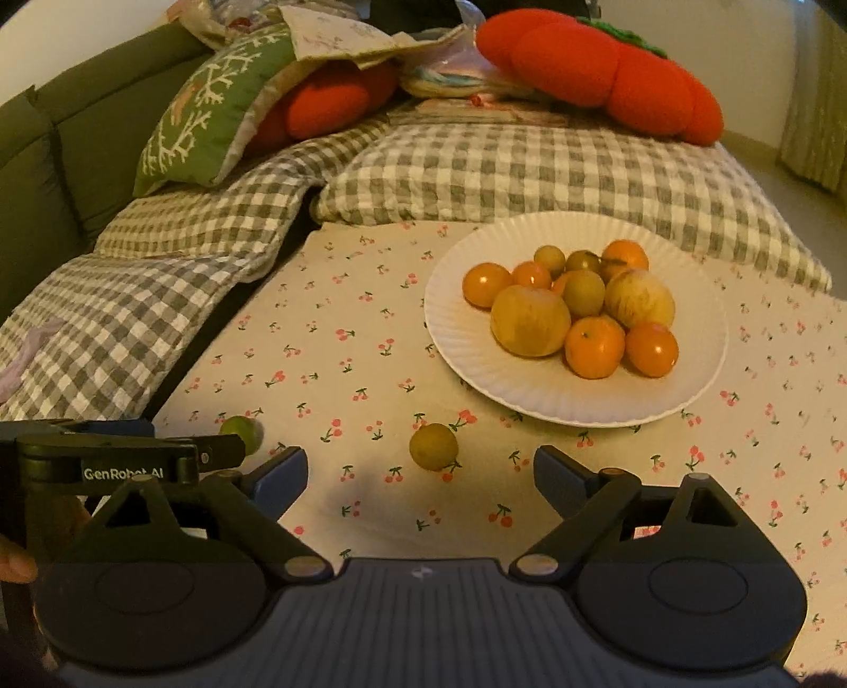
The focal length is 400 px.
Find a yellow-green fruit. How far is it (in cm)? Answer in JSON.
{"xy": [433, 446], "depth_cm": 21.6}
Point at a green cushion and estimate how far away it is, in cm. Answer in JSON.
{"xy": [212, 106], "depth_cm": 38.1}
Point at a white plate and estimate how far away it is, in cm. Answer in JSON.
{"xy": [466, 365], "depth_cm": 22.4}
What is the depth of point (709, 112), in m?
0.32
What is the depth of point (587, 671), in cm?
3.3
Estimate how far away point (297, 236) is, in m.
0.43
